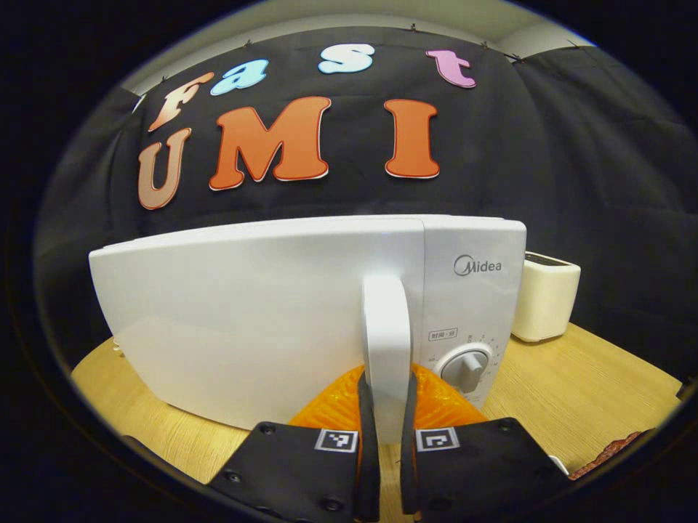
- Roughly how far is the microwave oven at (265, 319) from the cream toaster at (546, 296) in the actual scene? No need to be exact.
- 38 cm
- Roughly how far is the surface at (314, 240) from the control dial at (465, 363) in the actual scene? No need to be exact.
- 13 cm
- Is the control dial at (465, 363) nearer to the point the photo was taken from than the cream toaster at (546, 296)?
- Yes
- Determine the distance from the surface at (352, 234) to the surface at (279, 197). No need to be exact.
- 55 cm
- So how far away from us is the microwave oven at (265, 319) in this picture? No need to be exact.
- 13 cm
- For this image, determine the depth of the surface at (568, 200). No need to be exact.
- 47 cm
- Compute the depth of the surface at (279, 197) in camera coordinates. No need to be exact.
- 61 cm
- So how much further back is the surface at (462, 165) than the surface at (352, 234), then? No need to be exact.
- 48 cm
